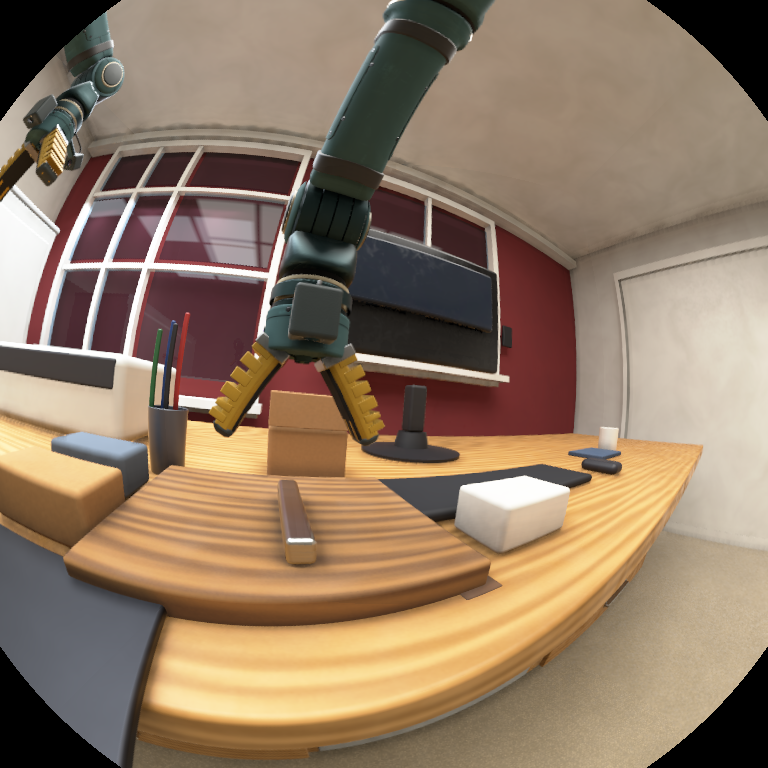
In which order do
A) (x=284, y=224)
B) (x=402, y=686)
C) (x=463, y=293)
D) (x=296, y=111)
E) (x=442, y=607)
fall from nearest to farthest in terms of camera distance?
(x=402, y=686), (x=442, y=607), (x=284, y=224), (x=463, y=293), (x=296, y=111)

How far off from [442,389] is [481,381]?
0.893 feet

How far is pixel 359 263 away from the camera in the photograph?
0.683 meters

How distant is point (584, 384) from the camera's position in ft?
7.755

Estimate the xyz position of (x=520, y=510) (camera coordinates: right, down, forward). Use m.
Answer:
(0.130, 0.121, 0.227)

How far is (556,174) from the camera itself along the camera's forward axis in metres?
1.395

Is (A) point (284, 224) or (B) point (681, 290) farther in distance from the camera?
(B) point (681, 290)

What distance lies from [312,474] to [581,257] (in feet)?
11.166

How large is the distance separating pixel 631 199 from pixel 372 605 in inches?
112.46

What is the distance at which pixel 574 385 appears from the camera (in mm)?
2444

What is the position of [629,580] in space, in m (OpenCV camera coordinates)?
(1.237, 0.990, 0.763)

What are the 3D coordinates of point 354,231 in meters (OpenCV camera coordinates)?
(-0.025, -0.130, 0.213)

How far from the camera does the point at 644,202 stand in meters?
1.231

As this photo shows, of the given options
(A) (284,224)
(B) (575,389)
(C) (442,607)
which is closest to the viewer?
(C) (442,607)

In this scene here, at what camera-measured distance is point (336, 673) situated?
8.6cm

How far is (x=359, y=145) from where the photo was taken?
0.155 m

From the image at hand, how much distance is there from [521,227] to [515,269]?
1.410 ft

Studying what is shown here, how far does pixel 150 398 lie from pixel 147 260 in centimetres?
135.9

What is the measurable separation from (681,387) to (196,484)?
2.819 meters

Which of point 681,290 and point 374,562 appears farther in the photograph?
point 681,290

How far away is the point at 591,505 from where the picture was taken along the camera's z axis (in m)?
0.326

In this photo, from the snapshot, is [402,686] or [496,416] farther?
[496,416]

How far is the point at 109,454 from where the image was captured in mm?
195
